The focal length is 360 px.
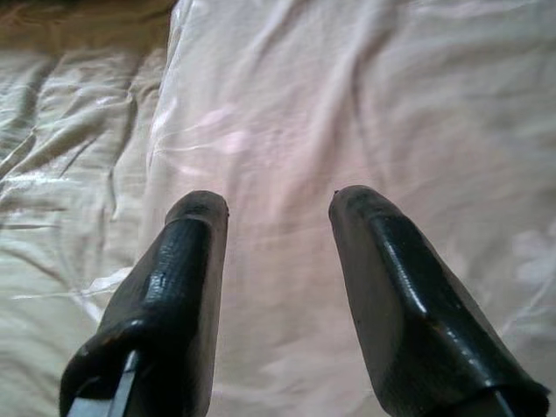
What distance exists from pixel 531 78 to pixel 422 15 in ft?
0.36

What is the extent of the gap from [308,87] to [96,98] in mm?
357

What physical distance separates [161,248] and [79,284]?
34.8 centimetres

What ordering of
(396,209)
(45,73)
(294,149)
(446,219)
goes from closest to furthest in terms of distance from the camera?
(396,209) < (446,219) < (294,149) < (45,73)

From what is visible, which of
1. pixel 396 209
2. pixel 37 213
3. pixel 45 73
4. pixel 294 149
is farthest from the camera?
pixel 45 73

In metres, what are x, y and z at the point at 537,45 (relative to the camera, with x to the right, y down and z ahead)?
(0.205, -0.129, 0.275)

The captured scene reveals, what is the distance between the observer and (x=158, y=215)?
0.25 metres

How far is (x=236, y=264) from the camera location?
8.70 inches

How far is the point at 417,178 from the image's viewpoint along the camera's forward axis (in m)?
0.23

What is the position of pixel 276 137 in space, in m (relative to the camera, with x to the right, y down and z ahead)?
(-0.002, -0.053, 0.266)

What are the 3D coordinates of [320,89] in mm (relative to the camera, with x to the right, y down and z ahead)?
(34, -96, 282)

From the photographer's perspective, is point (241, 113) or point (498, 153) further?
point (241, 113)

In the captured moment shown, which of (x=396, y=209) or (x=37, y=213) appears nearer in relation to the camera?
(x=396, y=209)

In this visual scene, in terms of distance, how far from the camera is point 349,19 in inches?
12.55

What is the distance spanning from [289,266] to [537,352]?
5.27 inches

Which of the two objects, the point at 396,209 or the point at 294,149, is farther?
the point at 294,149

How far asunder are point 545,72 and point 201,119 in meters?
0.27

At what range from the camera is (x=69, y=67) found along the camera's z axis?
53.4cm

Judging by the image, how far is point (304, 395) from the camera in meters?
0.18

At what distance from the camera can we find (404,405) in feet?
0.21

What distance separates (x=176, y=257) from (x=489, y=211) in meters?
0.21

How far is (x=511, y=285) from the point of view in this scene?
0.19 meters

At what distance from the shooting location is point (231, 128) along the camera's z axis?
0.28 meters
